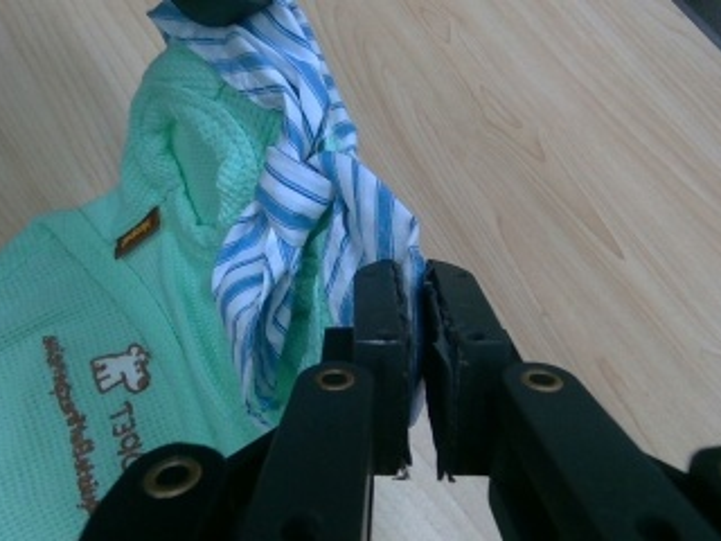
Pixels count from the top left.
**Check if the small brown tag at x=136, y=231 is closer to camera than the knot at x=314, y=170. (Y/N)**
N

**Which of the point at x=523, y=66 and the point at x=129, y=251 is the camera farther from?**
the point at x=523, y=66

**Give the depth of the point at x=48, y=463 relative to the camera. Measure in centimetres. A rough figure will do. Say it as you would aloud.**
twenty centimetres

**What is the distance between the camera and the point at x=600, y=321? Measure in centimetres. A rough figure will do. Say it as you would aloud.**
twenty-five centimetres

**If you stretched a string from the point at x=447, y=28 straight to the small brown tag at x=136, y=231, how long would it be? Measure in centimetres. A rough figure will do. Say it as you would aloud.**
twenty-three centimetres

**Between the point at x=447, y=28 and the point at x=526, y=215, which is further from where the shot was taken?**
the point at x=447, y=28

